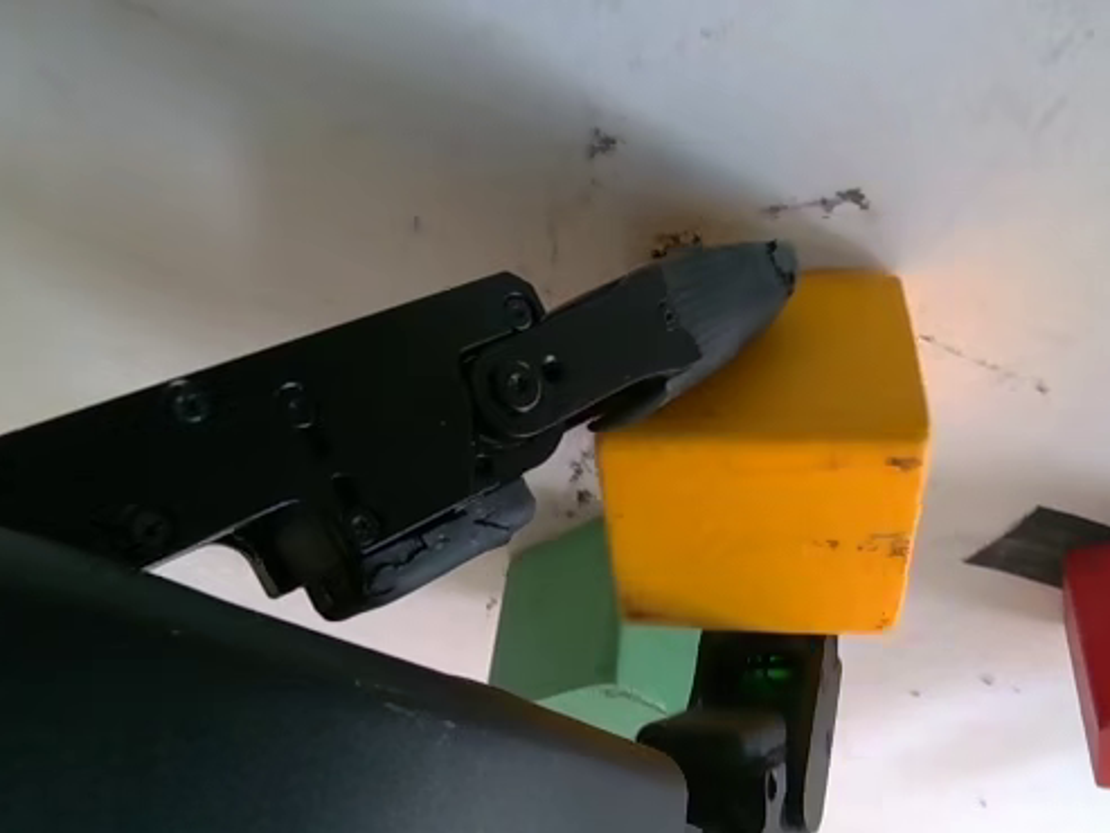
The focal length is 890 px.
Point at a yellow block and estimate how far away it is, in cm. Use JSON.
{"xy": [762, 500], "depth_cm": 12.1}
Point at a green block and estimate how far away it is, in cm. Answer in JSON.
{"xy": [566, 654], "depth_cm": 21.4}
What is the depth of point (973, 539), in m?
0.22
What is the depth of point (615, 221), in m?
0.16
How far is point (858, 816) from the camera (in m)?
0.42
